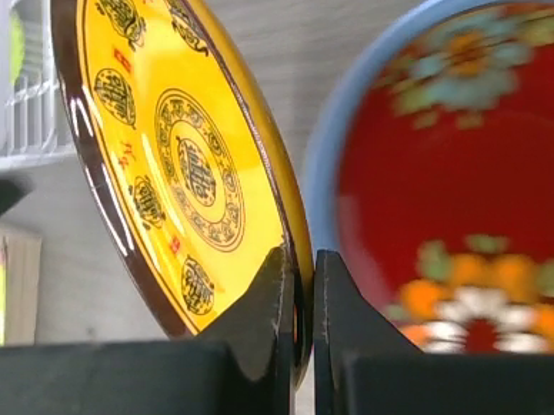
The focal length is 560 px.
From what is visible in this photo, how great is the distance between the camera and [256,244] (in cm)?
17.0

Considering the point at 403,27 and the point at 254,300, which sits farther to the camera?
the point at 403,27

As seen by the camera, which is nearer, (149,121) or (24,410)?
(24,410)

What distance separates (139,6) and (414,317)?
170 mm

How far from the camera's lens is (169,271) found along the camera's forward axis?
221 mm

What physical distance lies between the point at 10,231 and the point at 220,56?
20.70 inches

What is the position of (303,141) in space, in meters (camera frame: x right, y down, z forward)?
(0.015, -0.037, 0.318)

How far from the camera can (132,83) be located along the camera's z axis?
0.636 ft

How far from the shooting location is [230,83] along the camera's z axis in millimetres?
116

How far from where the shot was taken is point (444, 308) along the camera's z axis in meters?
0.24

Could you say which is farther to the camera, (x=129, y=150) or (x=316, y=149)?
(x=316, y=149)

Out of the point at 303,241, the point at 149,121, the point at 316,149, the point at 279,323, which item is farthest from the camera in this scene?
the point at 316,149

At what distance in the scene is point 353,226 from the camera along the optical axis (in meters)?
0.27

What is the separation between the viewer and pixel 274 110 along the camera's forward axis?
33.4 cm

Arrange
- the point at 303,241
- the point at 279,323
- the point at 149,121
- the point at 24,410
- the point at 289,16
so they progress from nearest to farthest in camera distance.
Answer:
1. the point at 24,410
2. the point at 279,323
3. the point at 303,241
4. the point at 149,121
5. the point at 289,16

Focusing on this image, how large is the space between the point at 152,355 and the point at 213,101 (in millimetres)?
129

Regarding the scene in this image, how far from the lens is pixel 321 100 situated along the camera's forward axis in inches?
12.17

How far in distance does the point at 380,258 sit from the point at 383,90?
78mm

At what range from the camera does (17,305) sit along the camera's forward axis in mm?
542

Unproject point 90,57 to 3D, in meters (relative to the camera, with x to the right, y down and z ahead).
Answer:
(-0.065, -0.052, 0.198)

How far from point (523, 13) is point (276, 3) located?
16.5cm

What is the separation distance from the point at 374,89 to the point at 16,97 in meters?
0.46

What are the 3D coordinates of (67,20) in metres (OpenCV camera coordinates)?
(-0.070, -0.063, 0.192)
